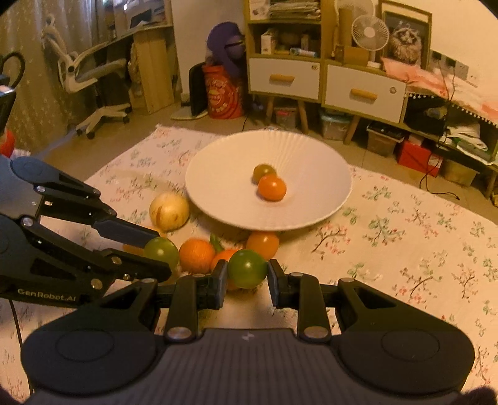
**Question:** If this image were a map with north pointing up, which of the green tomato seen at (248,269) or the orange tomato seen at (272,187) would lie further north?
**Answer:** the orange tomato

**Question:** Does the green tomato seen at (248,269) fail to be farther from the camera than the orange tomato seen at (272,187)?
**Answer:** yes

